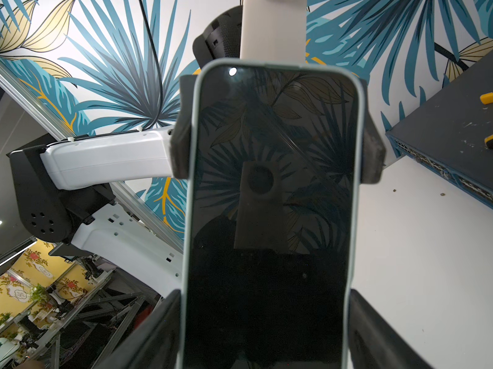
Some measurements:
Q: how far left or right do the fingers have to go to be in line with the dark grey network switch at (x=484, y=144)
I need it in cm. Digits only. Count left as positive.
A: -32.1
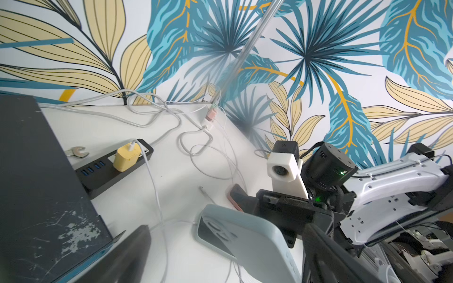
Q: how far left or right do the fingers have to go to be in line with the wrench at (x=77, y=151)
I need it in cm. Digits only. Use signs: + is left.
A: +30.0
